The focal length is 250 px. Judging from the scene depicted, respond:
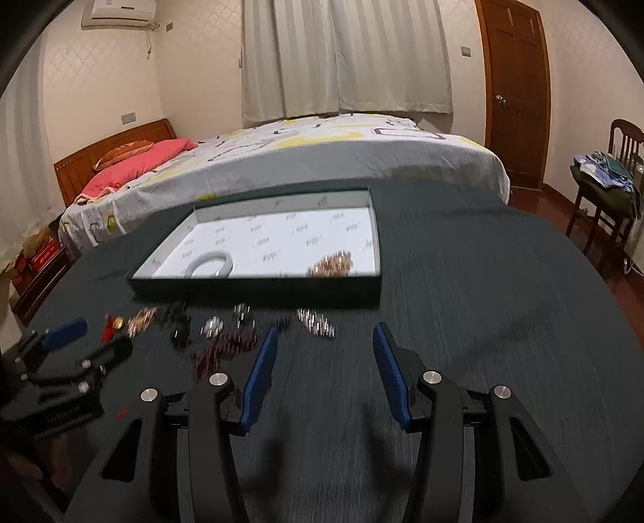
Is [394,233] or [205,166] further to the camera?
[205,166]

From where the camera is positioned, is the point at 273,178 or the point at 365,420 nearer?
the point at 365,420

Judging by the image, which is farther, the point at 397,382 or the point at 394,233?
the point at 394,233

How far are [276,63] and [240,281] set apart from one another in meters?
2.020

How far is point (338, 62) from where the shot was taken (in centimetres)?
136.6

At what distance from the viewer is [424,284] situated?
237 mm

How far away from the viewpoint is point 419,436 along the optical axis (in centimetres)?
12.6

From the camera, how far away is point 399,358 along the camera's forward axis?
0.086 metres

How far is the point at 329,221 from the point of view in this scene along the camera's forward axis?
0.361 metres

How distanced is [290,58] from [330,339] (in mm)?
2026

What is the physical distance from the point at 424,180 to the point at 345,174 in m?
0.192

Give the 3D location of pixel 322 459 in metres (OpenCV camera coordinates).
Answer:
(-0.002, 0.122, 0.124)

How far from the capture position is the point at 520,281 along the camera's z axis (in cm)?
21.6

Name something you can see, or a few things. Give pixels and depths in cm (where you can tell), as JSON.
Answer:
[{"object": "pink pillow", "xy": [137, 165], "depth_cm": 103.1}, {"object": "wooden door", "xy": [515, 89]}, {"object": "bed", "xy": [322, 153], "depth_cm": 56.1}, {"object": "chair", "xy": [587, 182]}]

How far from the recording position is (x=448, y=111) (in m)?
1.487

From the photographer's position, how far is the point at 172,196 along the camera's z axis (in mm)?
659

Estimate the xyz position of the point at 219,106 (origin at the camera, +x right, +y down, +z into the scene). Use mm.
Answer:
(-936, -1439, 1677)

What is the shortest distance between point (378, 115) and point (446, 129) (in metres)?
0.646
